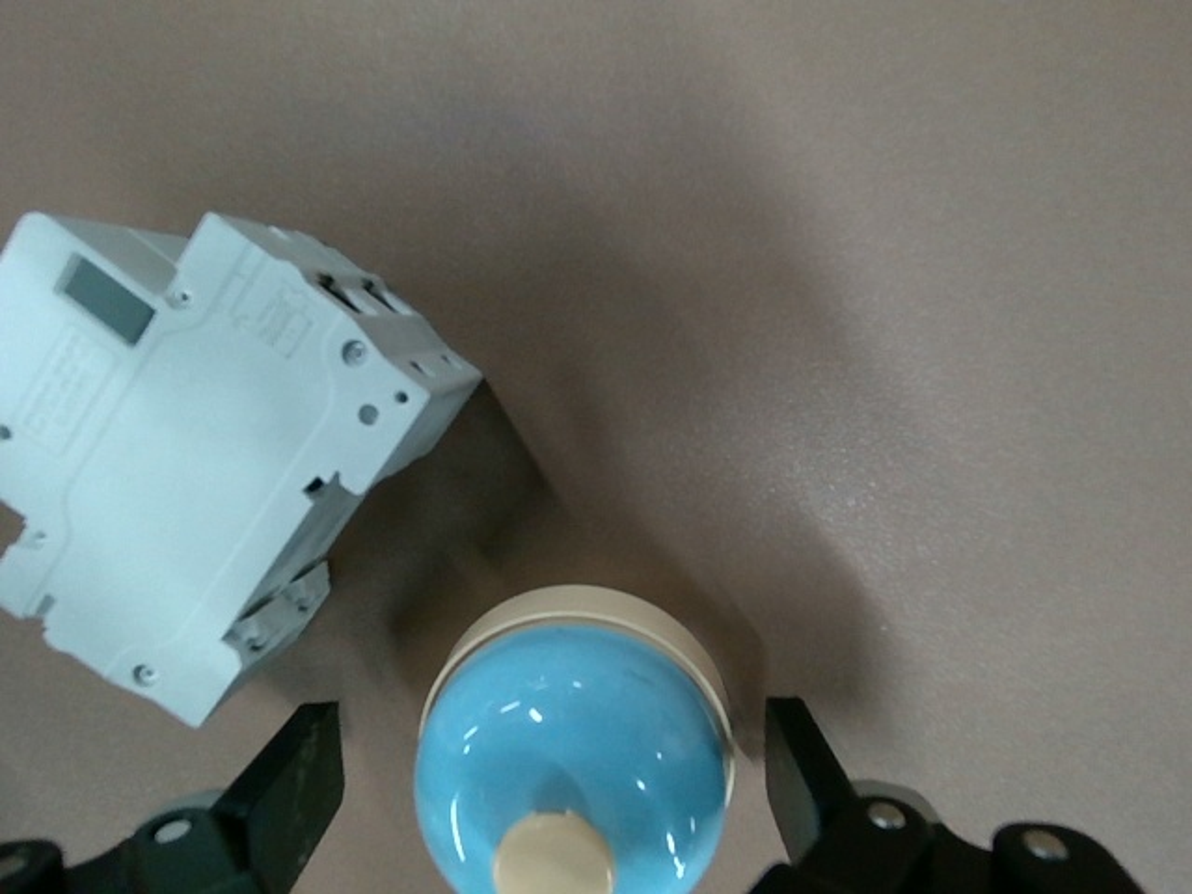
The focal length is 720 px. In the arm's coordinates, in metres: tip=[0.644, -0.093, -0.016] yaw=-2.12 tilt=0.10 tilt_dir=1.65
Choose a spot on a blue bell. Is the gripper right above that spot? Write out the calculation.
Blue bell: at (574, 755)
Where the gripper would land: (552, 712)
Gap right in the image ≈ 0.009 m
Gap up in the image ≈ 0.017 m (measured parallel to the ground, though from here the point appears below the landing spot)
Image right, in the arm's axes = (cos(yaw), sin(yaw)) = (cos(-2.12), sin(-2.12)) = (-0.522, -0.853)
Image up, in the arm's axes = (-sin(yaw), cos(yaw)) = (0.853, -0.522)
Move = gap right * image right + gap up * image up = 0.009 * (-0.522, -0.853) + 0.017 * (0.853, -0.522) = (0.010, -0.017) m
Target = tip + move = (0.644, -0.093) + (0.010, -0.017) = (0.654, -0.110) m
Distance to move = sqrt(0.010^2 + (-0.017)^2) = 0.01972 m
Lined up (within 0.02 m)? 0.01972 < 0.02, so yes
